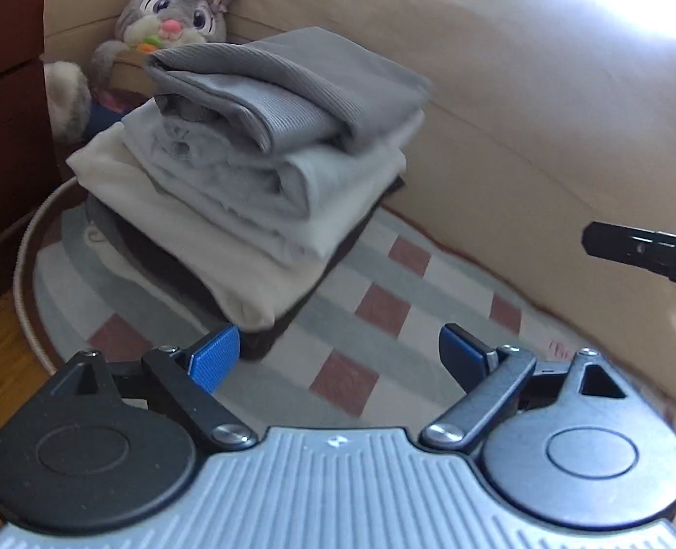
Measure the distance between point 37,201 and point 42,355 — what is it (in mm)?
196

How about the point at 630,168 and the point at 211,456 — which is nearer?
the point at 211,456

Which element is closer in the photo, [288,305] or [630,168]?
[288,305]

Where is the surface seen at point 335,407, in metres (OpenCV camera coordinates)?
(-0.003, 0.153, 0.397)

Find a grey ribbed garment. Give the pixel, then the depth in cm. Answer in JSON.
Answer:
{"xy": [292, 89], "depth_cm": 22.5}

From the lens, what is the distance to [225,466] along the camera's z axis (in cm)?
5.5

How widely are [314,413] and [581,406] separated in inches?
13.92

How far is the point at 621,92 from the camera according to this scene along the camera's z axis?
366mm

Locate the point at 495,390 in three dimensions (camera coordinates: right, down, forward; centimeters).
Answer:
(3.9, 2.9, 8.1)

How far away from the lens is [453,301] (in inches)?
22.20

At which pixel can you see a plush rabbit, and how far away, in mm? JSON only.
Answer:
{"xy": [171, 11], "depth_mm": 401}

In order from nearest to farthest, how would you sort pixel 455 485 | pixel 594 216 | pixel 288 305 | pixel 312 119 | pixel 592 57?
pixel 455 485 → pixel 312 119 → pixel 288 305 → pixel 592 57 → pixel 594 216

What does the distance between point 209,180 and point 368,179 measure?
0.442ft

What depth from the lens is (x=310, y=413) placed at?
0.383 m

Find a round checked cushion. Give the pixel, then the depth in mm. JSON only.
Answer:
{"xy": [380, 313], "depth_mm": 502}

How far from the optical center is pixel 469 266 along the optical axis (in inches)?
24.96

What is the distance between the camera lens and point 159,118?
25.1 centimetres

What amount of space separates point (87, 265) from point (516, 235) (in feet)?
2.194

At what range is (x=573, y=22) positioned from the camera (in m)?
0.349

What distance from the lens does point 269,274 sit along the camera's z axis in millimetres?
274
